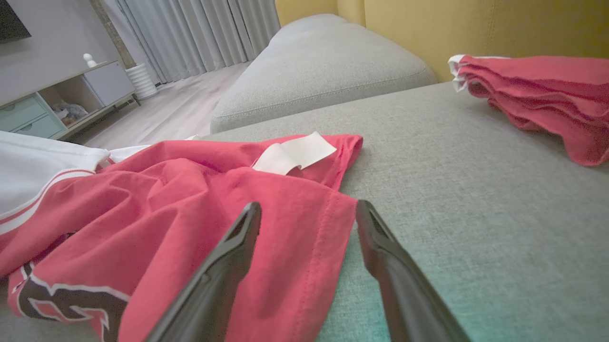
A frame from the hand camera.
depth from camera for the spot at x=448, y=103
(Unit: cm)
25.5 centimetres
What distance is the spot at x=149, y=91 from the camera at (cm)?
283.8 centimetres
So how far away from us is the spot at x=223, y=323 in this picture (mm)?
69 millimetres
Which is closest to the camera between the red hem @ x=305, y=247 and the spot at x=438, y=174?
the red hem @ x=305, y=247
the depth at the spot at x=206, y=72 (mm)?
3376 millimetres
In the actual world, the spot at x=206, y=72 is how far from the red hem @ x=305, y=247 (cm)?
395.5 centimetres
